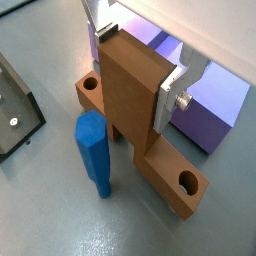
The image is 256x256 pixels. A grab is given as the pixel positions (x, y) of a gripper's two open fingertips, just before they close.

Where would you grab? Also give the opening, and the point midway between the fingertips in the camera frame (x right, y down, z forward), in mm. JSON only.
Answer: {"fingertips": [[69, 166], [121, 144]], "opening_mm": 44, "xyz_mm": [-24, 17, 128]}

